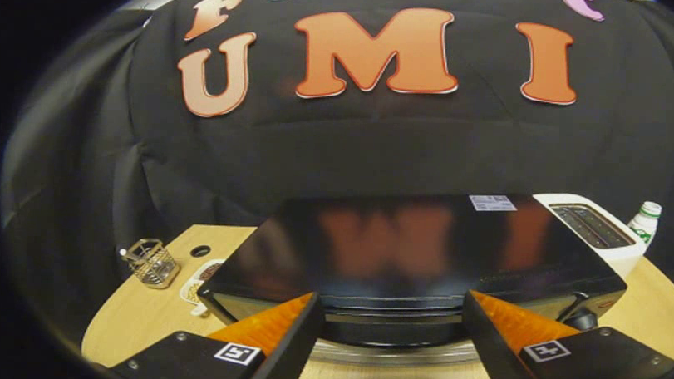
Input: Need to know if the point at (312, 125) is further from the camera than the black toaster oven near (403, 247).
Output: yes
Input: Report the depth value at the point at (199, 154).
Output: 89.8 cm
Input: camera to the point at (220, 366) distance pls
Output: 7.2 cm
